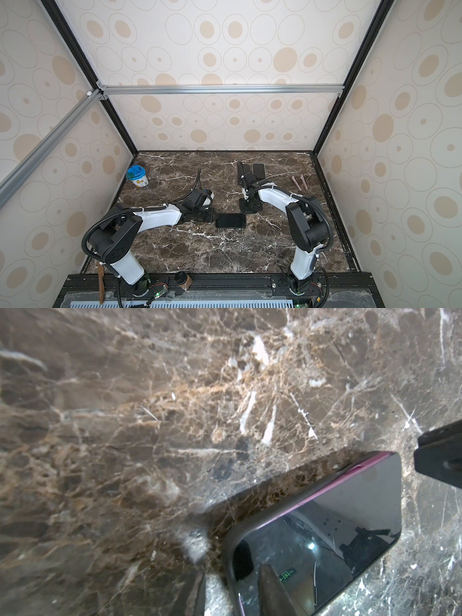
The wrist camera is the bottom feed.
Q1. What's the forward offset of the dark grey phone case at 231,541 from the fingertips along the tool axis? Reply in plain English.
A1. Depth-wise, along the approach, the dark grey phone case at 231,541 lies in front of the fingers by 11 mm.

